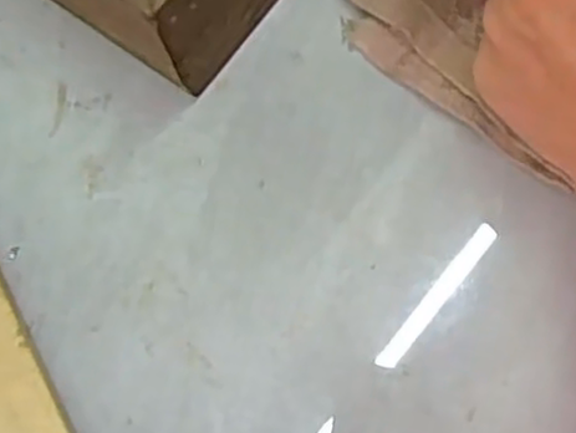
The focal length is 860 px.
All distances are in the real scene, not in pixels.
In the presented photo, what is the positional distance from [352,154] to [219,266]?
6.5cm

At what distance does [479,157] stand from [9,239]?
176 mm

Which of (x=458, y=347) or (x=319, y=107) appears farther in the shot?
(x=319, y=107)

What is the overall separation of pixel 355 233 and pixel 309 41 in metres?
0.078

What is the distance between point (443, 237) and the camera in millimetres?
312

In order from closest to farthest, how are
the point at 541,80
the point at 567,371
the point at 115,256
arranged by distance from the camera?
the point at 541,80 < the point at 567,371 < the point at 115,256

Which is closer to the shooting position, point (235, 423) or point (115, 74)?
point (235, 423)

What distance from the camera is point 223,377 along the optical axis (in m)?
0.304

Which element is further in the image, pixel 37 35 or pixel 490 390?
pixel 37 35

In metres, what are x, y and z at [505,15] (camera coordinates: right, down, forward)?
(0.063, -0.057, 0.247)

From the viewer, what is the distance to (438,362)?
298mm

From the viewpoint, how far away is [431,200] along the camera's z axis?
316mm

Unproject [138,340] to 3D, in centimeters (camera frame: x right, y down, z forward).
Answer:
(-5.3, 4.5, 31.2)

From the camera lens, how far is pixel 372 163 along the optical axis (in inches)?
12.75

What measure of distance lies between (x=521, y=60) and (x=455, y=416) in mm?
123

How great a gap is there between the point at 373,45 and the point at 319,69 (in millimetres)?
23

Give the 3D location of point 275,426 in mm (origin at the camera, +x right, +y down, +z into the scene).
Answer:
(-4, 73, 298)

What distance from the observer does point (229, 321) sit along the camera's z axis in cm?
31.0

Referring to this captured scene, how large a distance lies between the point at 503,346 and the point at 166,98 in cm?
15.7

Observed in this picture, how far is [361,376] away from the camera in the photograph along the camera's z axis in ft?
0.985

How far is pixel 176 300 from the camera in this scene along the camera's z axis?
1.031 feet

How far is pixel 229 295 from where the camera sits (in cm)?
31.3

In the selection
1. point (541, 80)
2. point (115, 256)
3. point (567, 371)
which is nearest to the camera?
point (541, 80)
